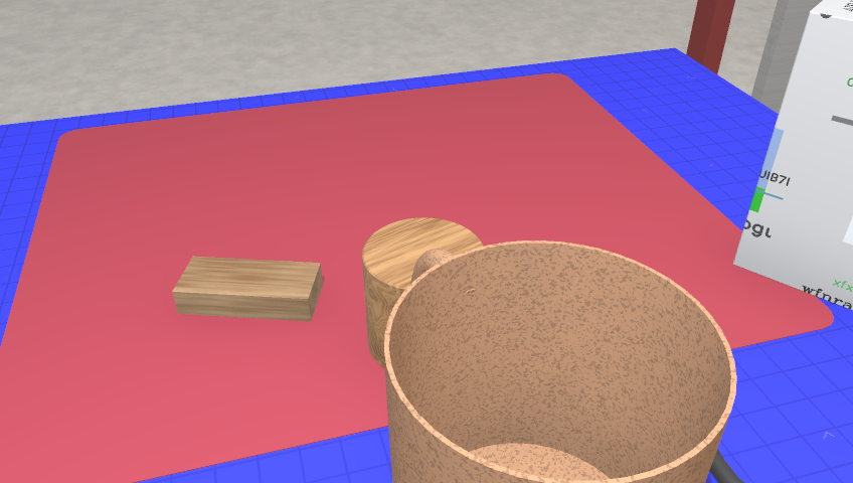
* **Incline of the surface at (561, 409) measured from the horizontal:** 89 deg
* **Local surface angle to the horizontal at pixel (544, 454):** 0 deg
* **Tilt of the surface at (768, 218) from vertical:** 0 deg
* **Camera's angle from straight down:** 55 deg
